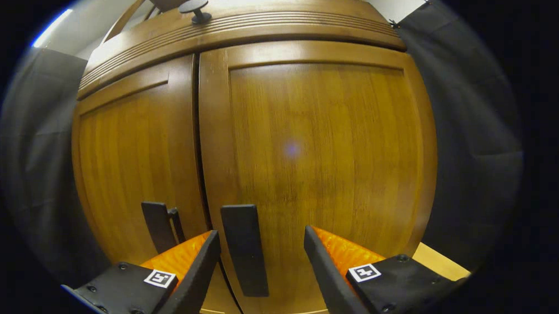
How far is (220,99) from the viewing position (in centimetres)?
14.7

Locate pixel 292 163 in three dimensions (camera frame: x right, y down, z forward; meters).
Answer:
(0.012, 0.006, 0.155)

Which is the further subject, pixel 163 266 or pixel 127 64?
pixel 127 64

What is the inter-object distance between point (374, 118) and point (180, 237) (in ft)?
0.77

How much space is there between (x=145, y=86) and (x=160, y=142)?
0.257ft

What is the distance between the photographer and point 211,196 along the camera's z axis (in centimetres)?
15.3

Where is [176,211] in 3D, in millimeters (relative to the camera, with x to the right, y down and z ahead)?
(-101, 63, 146)

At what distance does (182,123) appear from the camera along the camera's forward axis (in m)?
0.15

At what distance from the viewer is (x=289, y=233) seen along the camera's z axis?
0.523 ft

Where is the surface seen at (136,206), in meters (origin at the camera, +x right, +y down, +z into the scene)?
(-0.164, 0.067, 0.149)

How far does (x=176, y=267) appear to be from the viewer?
0.233 feet

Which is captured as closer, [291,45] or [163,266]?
[163,266]

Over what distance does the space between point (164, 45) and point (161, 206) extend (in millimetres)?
206

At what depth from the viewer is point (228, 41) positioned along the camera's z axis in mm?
141

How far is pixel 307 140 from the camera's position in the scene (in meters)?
0.15

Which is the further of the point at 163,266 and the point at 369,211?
the point at 369,211

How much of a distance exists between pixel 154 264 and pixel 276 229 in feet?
0.38

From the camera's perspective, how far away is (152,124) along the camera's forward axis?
0.473 feet

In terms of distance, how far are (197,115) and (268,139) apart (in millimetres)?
73

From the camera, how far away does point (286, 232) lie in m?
0.16

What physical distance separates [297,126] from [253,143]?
0.04 meters
